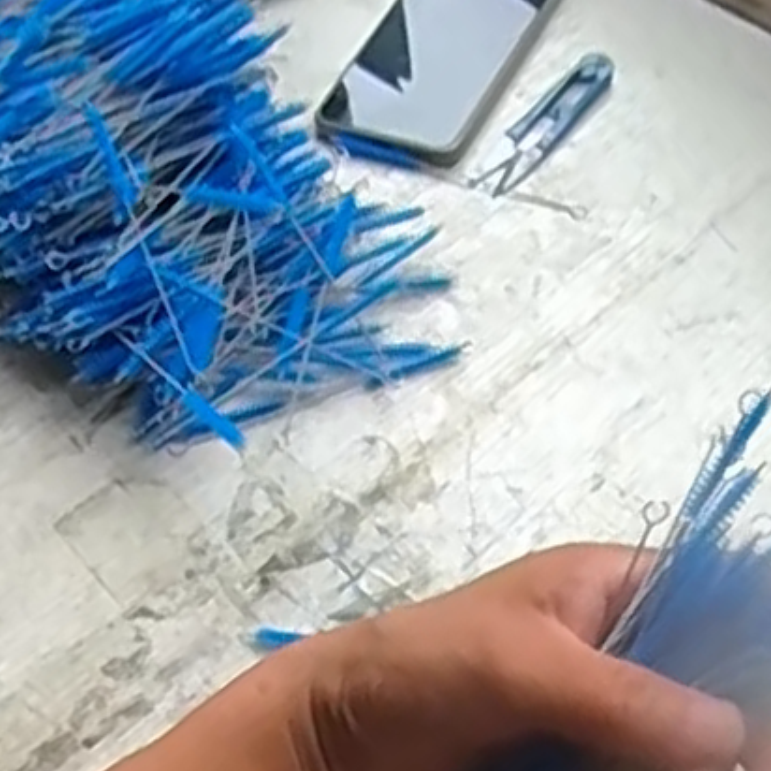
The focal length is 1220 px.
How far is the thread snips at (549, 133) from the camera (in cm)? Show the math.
Opposite edges: (473, 187), (606, 55)
Real size ≈ 9.2 cm
Size in the image = √((606 - 473)² + (187 - 55)²) = 187 px
Distance from the camera = focal length · real size / size in the image = 1220 · 9.2 / 187 = 60.0 cm
